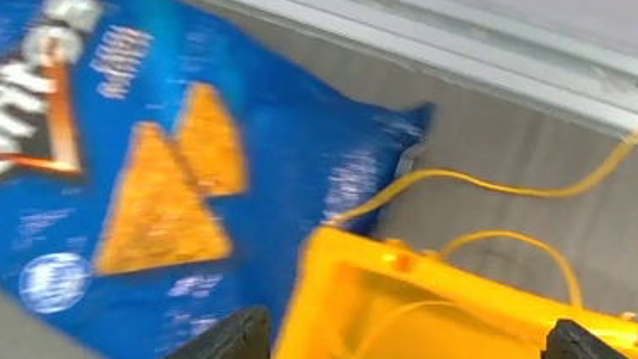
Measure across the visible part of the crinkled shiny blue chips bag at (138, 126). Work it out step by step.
Physical span ~ 16.8 cm
Endpoints: (51, 323), (192, 8)
Apparent span = sqrt((192 - 51)**2 + (323 - 8)**2) = 345 px
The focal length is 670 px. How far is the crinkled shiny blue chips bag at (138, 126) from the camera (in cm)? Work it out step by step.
Distance = focal length * physical span / apparent span = 670 * 16.8 / 345 = 32.6 cm
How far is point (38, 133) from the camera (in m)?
0.327
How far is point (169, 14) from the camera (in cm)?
32.9
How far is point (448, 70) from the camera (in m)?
0.330
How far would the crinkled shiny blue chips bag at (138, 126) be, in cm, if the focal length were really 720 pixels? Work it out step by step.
Distance = focal length * physical span / apparent span = 720 * 16.8 / 345 = 35.1 cm
